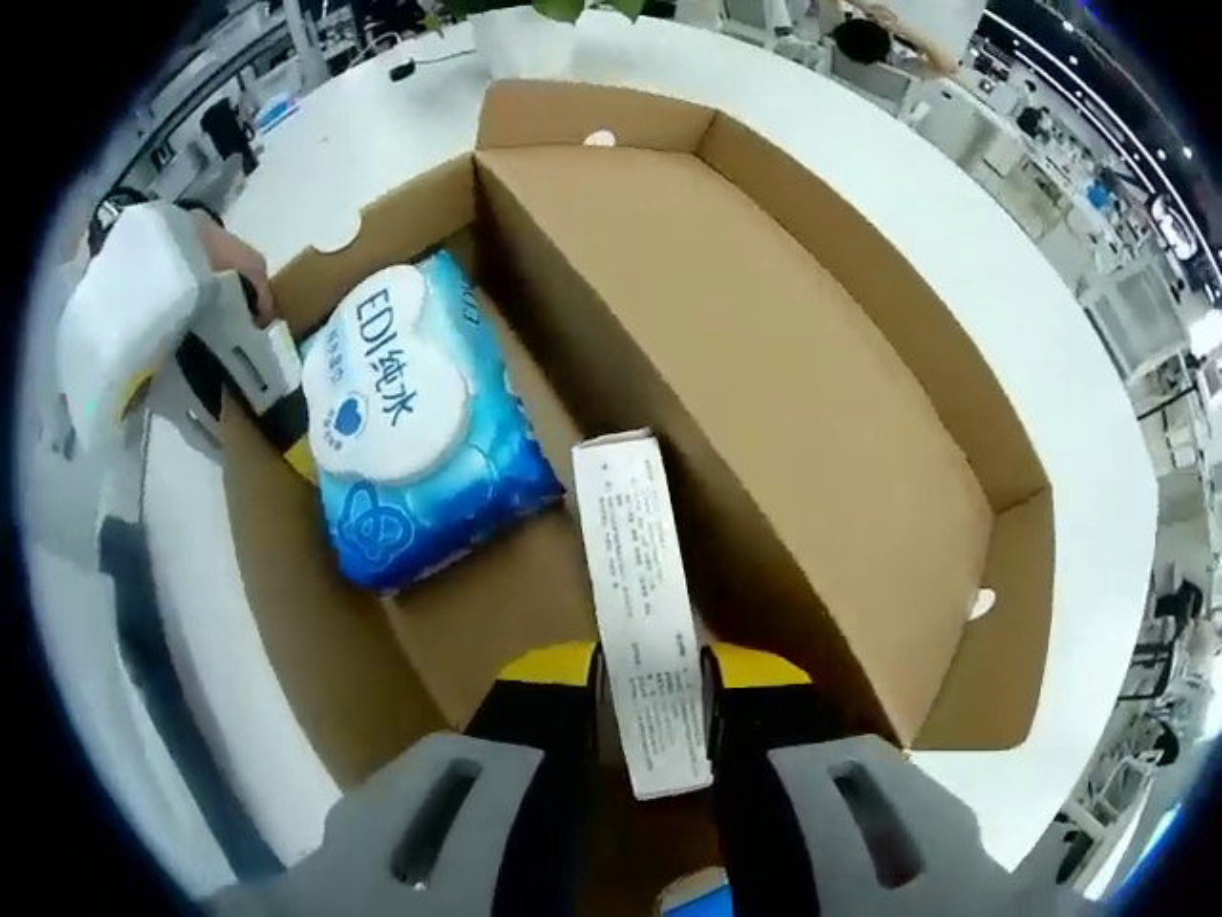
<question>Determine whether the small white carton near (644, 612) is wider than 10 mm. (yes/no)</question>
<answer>Yes.</answer>
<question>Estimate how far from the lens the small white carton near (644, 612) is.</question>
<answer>Depth: 0.113 m.</answer>
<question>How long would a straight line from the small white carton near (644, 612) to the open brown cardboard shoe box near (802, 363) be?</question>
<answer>The distance is about 0.099 m.</answer>
